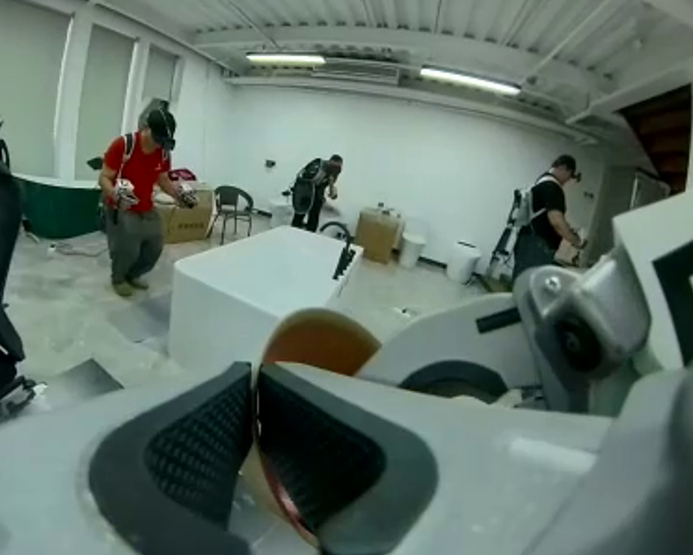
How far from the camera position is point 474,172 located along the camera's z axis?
4.199 metres

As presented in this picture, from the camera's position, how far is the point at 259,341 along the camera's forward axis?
1.169 metres

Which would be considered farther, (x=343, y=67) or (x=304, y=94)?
(x=304, y=94)

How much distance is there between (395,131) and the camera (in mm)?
4181

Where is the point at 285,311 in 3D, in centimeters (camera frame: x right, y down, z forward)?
(-24.3, 14.7, 115.9)

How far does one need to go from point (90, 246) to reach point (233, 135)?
11.809 feet

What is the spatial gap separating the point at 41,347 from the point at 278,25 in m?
4.159

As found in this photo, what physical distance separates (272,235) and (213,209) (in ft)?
4.561

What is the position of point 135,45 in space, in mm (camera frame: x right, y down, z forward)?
(-2621, -3090, 2193)

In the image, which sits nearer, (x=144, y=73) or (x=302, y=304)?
(x=302, y=304)

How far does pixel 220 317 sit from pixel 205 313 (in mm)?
89

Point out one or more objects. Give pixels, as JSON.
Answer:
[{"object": "thin brown bowl", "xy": [315, 341]}]

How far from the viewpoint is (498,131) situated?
3941mm

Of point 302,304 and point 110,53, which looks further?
point 110,53

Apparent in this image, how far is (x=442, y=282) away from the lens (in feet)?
13.392

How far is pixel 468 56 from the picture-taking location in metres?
2.619

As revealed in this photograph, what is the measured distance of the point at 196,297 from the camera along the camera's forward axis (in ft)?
3.898

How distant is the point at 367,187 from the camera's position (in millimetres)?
4526
